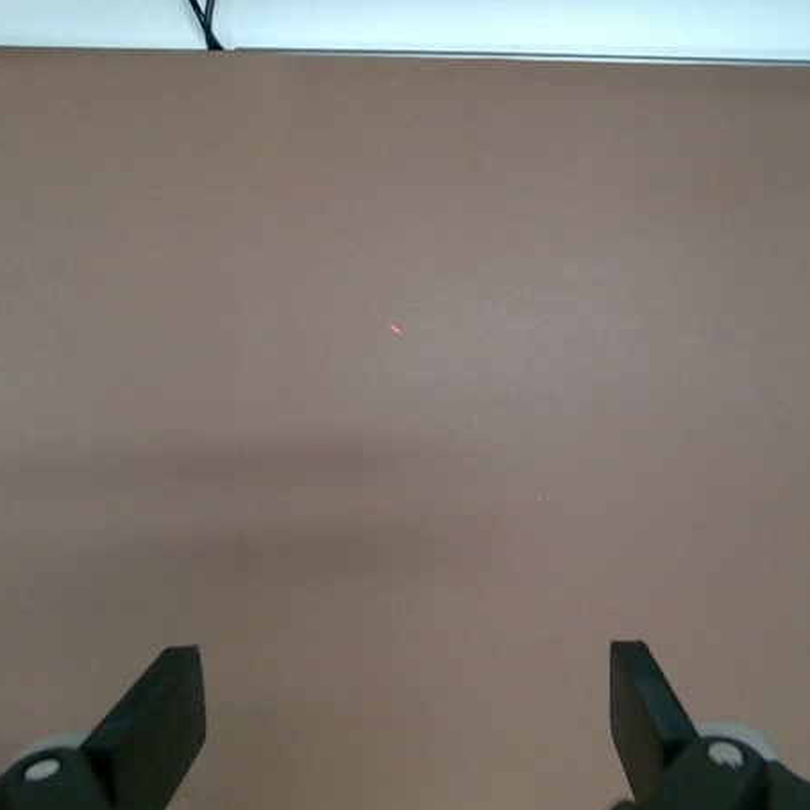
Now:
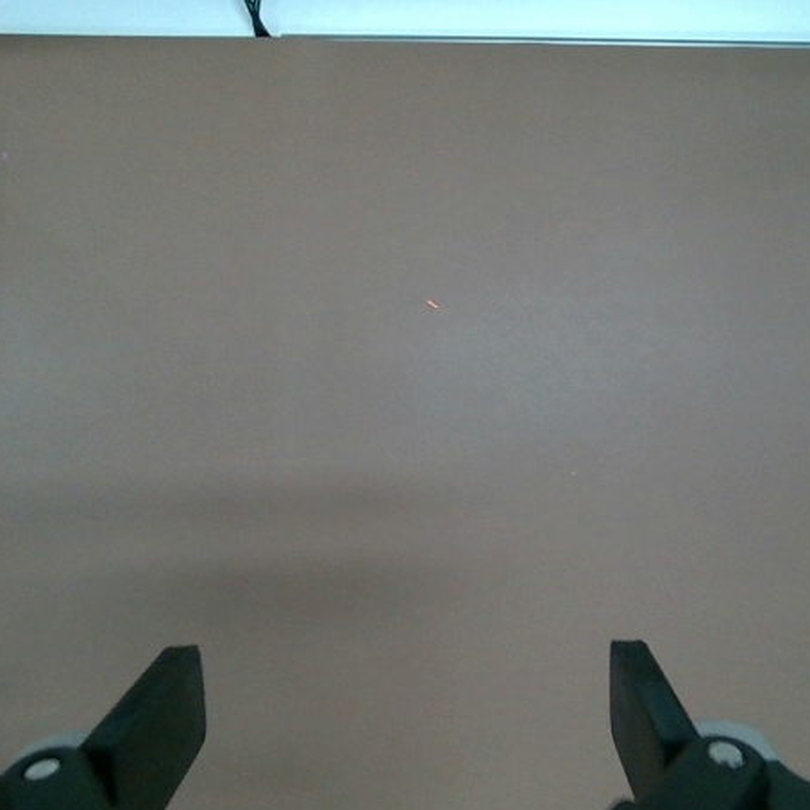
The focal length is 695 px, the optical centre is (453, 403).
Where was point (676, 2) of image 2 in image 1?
[643, 19]
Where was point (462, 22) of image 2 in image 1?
[423, 36]
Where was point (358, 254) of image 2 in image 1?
[319, 278]
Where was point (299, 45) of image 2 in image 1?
[254, 59]
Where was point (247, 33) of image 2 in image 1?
[199, 45]
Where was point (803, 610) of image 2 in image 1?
[769, 630]
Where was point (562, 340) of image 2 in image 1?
[528, 364]
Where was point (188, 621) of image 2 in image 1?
[150, 655]
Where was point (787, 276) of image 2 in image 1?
[755, 297]
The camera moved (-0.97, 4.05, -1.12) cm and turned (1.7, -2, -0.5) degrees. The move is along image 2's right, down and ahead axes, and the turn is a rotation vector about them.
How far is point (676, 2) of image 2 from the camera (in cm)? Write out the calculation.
In image 1: (643, 19)
Lens distortion: small
Without the rotation = (643, 19) rotated by (-1.7, 2, 0.5) degrees = (669, 44)
Shift in y = 44 − 2 = 42 px
Pixels from centre = 44 − 403 = -359 px
Depth = (focal length × move down − pixels from centre × move ahead) ÷ shift = (695 × 4.05 − (-359) × (-1.12)) ÷ 42 = (2814.75 − 402.08) ÷ 42 = 2412.67 ÷ 42 = 57.4 cm
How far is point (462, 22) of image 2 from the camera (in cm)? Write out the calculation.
In image 1: (423, 36)
Lens distortion: small
Without the rotation = (423, 36) rotated by (-1.7, 2, 0.5) degrees = (451, 62)
Shift in y = 62 − 22 = 40 px
Pixels from centre = 62 − 403 = -341 px
Depth = (focal length × move down − pixels from centre × move ahead) ÷ shift = (695 × 4.05 − (-341) × (-1.12)) ÷ 40 = (2814.75 − 381.92) ÷ 40 = 2432.83 ÷ 40 = 60.8 cm
